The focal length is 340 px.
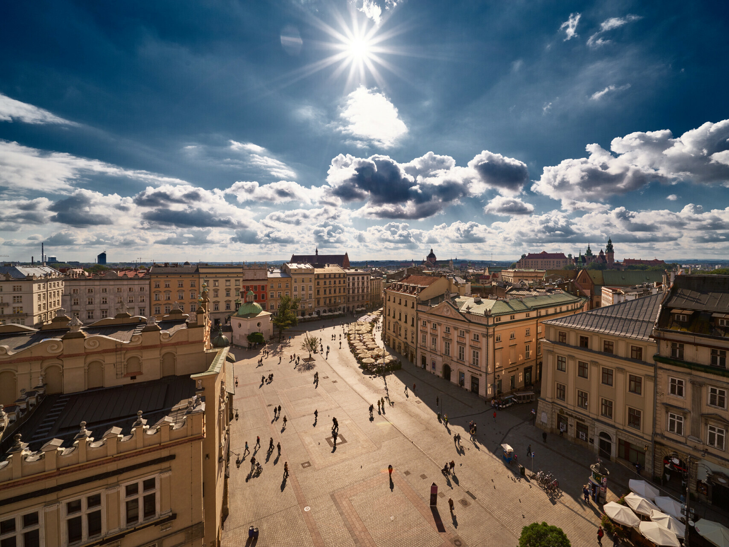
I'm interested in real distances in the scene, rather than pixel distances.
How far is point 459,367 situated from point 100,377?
135 ft

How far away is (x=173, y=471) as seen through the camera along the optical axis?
1629 cm

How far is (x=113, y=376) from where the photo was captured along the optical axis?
19953 mm

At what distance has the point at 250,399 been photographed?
43.9 metres

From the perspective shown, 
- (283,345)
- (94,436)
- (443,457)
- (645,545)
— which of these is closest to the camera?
(94,436)

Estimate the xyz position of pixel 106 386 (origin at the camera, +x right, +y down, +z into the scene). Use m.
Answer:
(-15.04, 6.64, 19.77)

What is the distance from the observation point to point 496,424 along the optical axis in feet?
122

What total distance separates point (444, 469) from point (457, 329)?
22224mm

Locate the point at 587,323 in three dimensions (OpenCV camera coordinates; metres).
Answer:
(22.20, 5.09, 33.09)

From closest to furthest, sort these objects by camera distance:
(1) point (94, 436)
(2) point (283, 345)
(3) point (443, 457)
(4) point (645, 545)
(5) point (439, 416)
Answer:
(1) point (94, 436) → (4) point (645, 545) → (3) point (443, 457) → (5) point (439, 416) → (2) point (283, 345)

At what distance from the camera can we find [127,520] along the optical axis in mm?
15463

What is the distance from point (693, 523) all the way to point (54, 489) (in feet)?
107

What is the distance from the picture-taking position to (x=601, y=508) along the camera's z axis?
24.8 m

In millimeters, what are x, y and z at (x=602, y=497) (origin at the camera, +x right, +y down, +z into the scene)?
(18114, 17071, 25257)

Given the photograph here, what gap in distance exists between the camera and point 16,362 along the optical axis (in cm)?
1788

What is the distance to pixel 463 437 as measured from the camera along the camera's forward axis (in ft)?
113

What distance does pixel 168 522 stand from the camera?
53.0ft

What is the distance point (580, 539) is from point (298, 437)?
2452cm

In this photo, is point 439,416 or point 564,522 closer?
point 564,522

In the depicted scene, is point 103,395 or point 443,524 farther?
point 443,524

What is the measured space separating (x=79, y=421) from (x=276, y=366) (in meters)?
41.6

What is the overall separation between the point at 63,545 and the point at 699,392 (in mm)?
39456

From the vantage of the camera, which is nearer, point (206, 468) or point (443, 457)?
point (206, 468)
